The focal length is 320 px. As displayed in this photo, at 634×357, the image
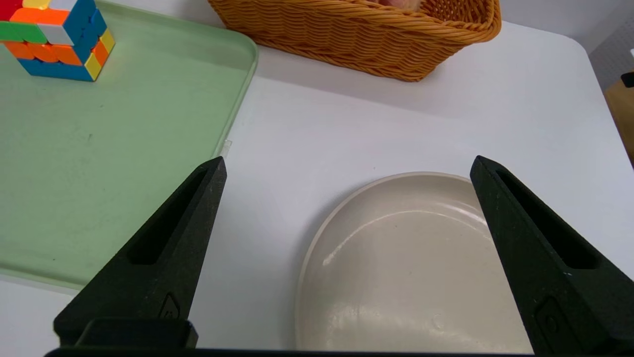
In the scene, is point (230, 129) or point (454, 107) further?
point (454, 107)

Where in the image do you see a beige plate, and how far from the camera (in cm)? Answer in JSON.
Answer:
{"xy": [420, 267], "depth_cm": 24.0}

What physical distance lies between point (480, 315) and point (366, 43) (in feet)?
0.831

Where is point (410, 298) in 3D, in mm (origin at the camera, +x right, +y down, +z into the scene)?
(65, 81, 227)

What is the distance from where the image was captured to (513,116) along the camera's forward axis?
1.165 feet

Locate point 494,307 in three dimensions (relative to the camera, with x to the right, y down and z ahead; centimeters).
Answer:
(12.7, 9.0, 23.2)

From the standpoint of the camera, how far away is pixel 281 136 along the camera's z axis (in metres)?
0.295

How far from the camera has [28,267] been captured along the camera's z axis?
208 mm

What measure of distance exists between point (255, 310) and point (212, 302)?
29mm

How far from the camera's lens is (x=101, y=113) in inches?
10.95

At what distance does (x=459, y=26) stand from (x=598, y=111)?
0.243 metres

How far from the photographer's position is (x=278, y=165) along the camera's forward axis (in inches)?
10.96

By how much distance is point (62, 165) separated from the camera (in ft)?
0.814

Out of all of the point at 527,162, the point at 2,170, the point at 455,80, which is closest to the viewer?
the point at 2,170

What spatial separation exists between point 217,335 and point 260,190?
10.9cm

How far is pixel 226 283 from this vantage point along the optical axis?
0.221 meters

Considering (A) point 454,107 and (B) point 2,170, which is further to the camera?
(A) point 454,107

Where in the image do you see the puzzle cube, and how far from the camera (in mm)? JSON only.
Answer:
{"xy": [54, 37], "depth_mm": 257}

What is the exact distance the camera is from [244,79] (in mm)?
323
